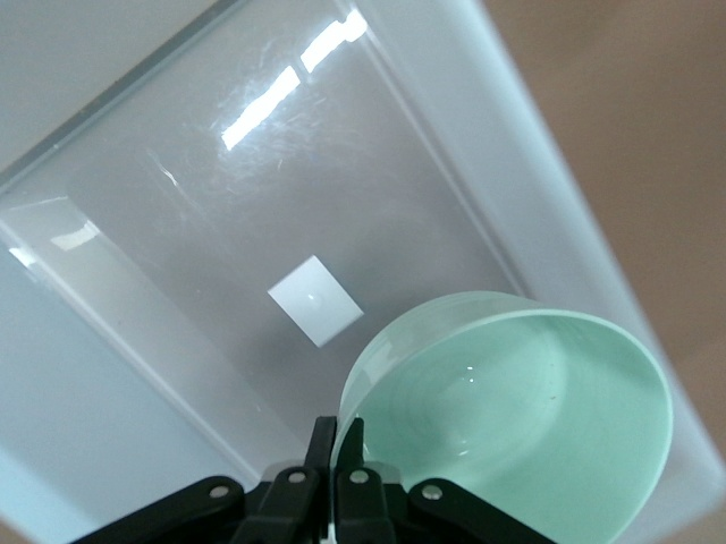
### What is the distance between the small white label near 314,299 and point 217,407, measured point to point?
9.3 centimeters

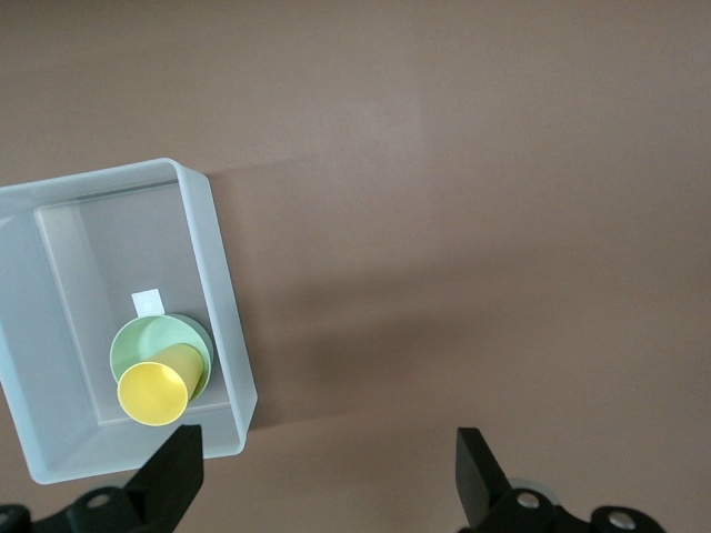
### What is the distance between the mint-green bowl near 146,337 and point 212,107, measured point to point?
30.0 centimeters

